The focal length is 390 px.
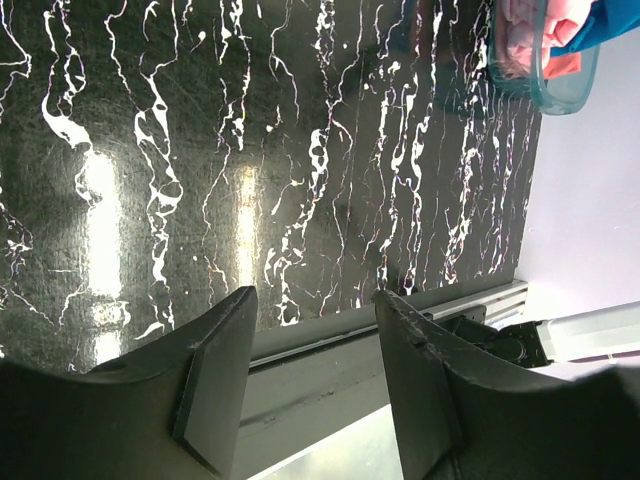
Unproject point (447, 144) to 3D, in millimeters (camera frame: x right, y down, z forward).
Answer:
(178, -140, 550)

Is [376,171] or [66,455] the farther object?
[376,171]

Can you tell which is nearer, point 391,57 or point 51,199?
point 51,199

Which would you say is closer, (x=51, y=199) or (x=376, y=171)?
(x=51, y=199)

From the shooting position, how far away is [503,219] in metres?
0.717

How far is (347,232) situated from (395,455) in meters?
0.396

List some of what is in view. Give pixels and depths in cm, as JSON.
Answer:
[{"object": "metal rail", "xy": [455, 305], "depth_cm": 65.5}, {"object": "pink t-shirt", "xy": [525, 29], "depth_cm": 52.1}]

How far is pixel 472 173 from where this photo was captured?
610 millimetres

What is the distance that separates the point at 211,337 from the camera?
0.295 feet

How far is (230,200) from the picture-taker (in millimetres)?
341

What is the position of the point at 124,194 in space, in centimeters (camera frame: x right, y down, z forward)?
(-14.4, -3.6, 28.3)

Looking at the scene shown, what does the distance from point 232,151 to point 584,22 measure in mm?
526

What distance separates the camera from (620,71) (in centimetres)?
70.2

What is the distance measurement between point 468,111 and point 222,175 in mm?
407

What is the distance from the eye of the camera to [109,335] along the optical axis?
0.294 m

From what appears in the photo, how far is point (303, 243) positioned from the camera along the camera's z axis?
1.332 ft

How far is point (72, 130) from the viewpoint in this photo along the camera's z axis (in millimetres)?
254

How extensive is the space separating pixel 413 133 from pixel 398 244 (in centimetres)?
14.3
